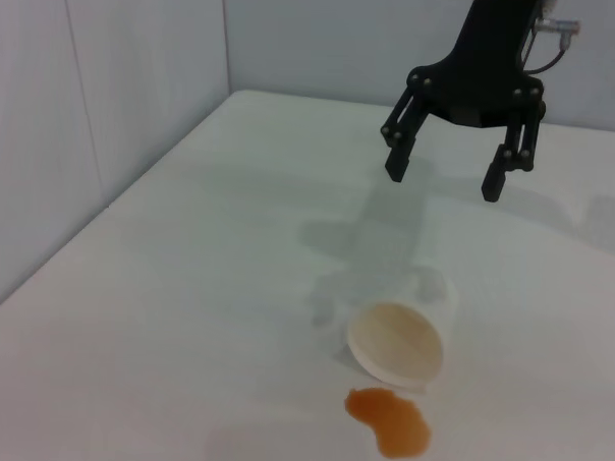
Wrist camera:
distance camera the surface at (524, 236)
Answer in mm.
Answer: Depth: 649 millimetres.
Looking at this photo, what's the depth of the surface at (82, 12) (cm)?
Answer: Its depth is about 57.8 centimetres.
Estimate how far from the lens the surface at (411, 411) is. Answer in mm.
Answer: Around 448 millimetres.
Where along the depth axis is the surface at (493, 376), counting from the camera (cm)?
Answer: It's 48.0 centimetres away.
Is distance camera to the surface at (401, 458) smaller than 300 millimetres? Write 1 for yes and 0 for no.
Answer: 0
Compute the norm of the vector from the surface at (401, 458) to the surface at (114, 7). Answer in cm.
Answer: It comes to 50.3 centimetres.
